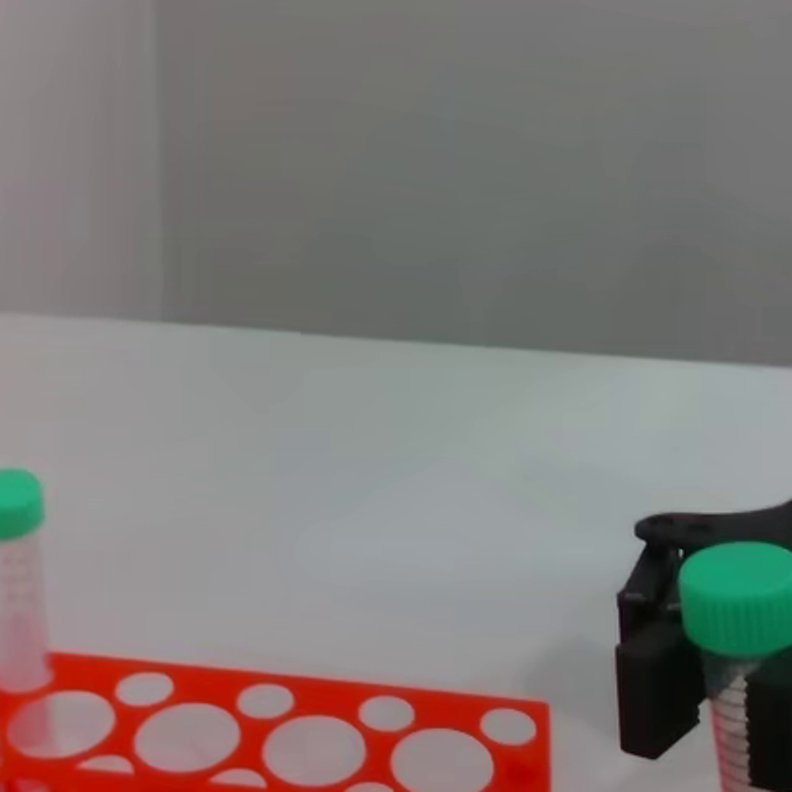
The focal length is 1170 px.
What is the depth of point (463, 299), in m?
1.185
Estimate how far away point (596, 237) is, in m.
1.152
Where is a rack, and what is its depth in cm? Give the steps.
Location: (243, 750)
Endpoints: (6, 754), (550, 754)
Size in the image = 550 - 6 = 544 px
Real size ≈ 15.0 cm
Distance = focal length · real size / size in the image = 1170 · 15.0 / 544 = 32.3 cm
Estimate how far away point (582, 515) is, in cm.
61.4
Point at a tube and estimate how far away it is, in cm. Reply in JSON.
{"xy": [750, 609], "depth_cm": 23.7}
